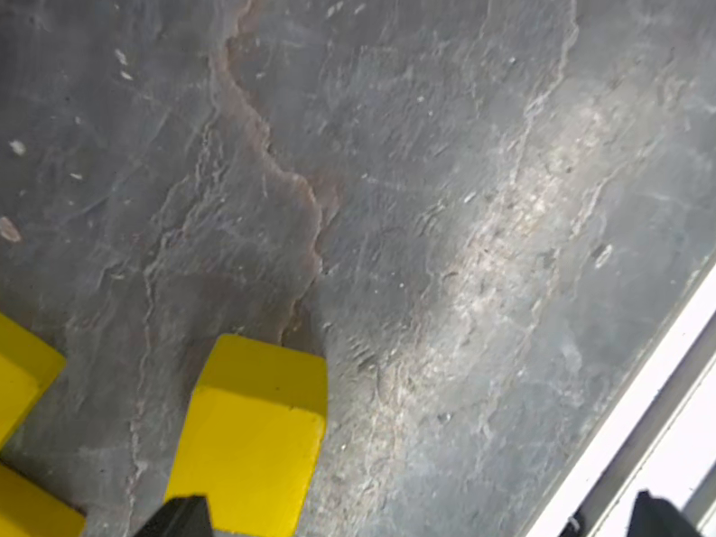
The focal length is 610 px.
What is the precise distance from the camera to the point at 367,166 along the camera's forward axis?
0.503 ft

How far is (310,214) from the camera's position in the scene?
0.509ft

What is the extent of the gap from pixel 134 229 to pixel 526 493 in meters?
0.127

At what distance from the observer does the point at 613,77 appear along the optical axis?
152 millimetres

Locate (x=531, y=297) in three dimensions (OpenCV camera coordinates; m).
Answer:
(0.048, 0.007, 0.166)

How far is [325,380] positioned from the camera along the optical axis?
0.151m

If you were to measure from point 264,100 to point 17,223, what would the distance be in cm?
6.4

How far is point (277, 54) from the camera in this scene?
146 mm

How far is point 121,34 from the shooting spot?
0.468ft

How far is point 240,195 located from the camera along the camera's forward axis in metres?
0.153

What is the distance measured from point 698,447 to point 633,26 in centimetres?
12.0

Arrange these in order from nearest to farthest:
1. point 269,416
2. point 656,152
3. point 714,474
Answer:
point 269,416
point 656,152
point 714,474

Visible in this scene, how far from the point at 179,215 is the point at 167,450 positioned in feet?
0.190

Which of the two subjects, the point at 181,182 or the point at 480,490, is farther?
the point at 480,490

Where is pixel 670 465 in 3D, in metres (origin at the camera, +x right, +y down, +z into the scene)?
(0.095, 0.055, 0.183)

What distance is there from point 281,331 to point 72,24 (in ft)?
0.279

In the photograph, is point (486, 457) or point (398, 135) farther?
point (486, 457)

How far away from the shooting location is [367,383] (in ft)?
0.550

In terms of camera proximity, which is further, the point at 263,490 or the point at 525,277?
the point at 525,277

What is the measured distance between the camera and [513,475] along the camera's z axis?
0.178 metres

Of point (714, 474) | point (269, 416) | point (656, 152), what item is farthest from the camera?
point (714, 474)

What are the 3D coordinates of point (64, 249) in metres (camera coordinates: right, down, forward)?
(-0.070, -0.005, 0.154)

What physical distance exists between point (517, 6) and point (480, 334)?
0.082m
